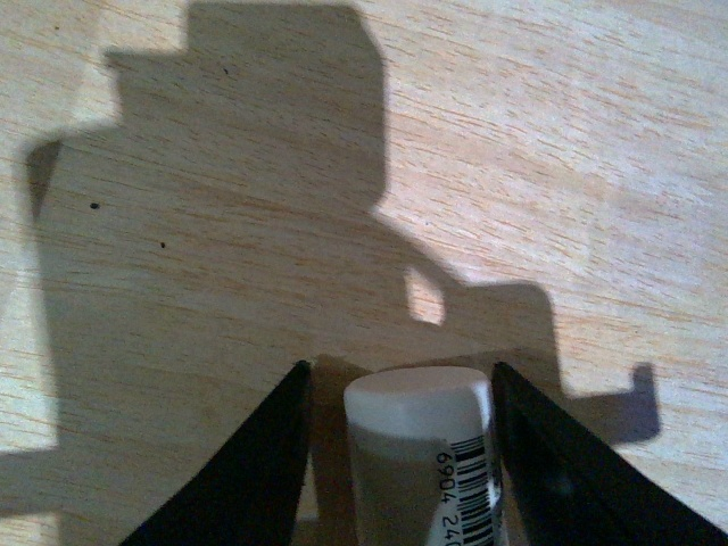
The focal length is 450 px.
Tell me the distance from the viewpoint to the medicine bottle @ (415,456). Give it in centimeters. 8.2 cm
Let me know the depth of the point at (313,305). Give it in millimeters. 102 mm
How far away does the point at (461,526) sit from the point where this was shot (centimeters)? 8.2 cm
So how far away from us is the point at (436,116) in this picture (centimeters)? 10.9 cm
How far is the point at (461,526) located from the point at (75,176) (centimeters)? 10.6 cm
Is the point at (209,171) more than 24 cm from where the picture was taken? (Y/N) N
